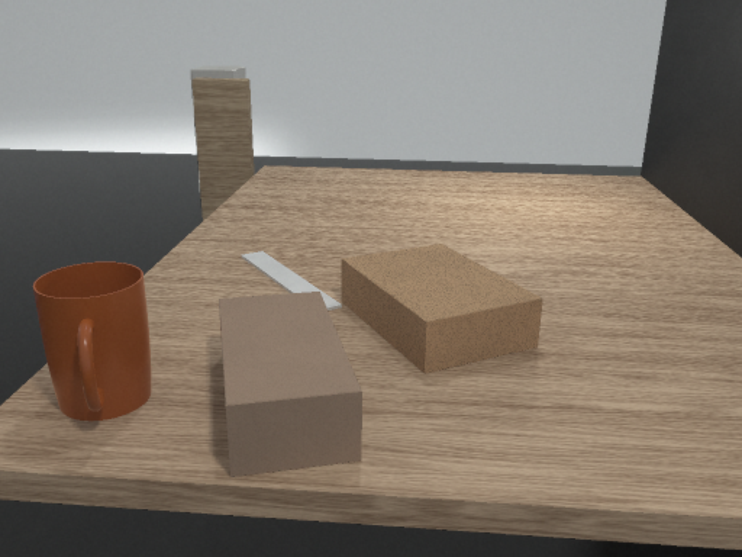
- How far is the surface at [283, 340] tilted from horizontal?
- About 0°.
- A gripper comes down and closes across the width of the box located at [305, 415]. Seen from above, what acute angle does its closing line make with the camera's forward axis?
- About 77°.
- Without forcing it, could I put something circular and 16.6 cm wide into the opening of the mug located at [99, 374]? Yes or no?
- No.
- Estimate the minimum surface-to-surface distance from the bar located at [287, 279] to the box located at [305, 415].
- About 8.4 cm.
